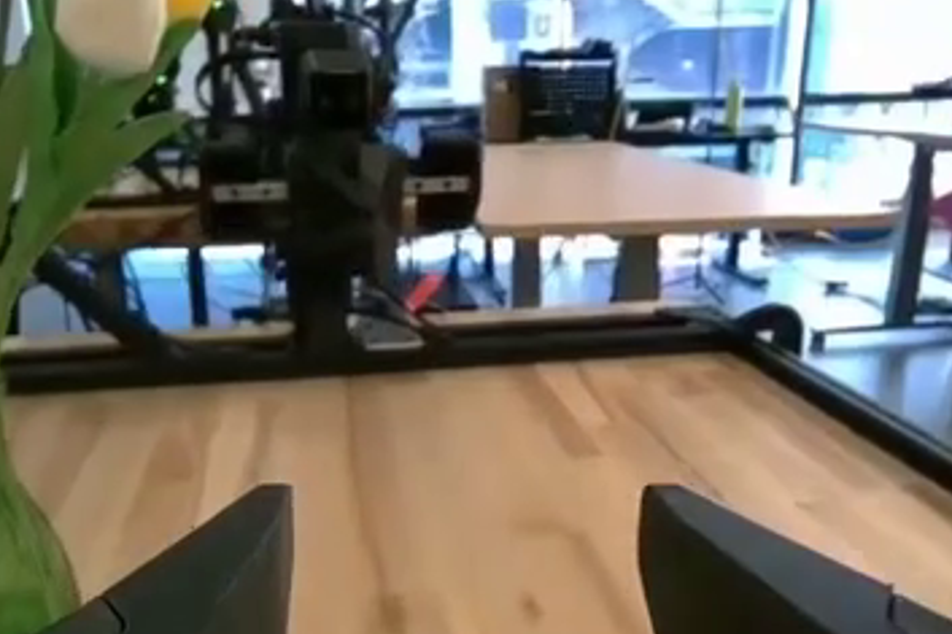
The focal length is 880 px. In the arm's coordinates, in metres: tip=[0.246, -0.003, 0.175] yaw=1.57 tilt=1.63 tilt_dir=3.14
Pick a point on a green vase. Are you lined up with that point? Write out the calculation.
Green vase: pixel (6, 575)
Spot straight below the gripper: below the image
Offset right in the image ≈ -0.191 m
Offset up in the image ≈ 0.245 m
Image right, in the arm's axes = (cos(yaw), sin(yaw)) = (cos(1.57), sin(1.57)) = (0.001, 1.000)
Image up, in the arm's axes = (-sin(yaw), cos(yaw)) = (-1.000, 0.001)
Move = offset right * image right + offset up * image up = -0.191 * (0.001, 1.000) + 0.245 * (-1.000, 0.001) = (-0.245, -0.191) m
New position = tip + move = (0.246, -0.003) + (-0.245, -0.191) = (0.001, -0.194) m
Distance to move = sqrt((-0.245)^2 + (-0.191)^2) = 0.311 m
Lined up (within 0.02 m)? 0.311 >= 0.02, so no
